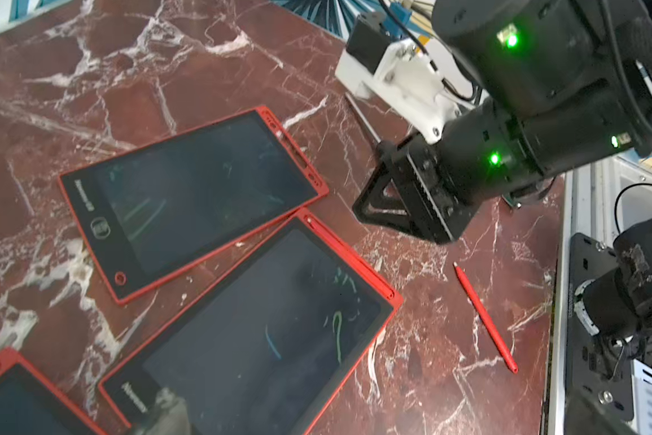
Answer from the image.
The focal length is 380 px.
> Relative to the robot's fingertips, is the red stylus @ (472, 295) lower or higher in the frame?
higher
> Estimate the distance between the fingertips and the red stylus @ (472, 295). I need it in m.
0.344
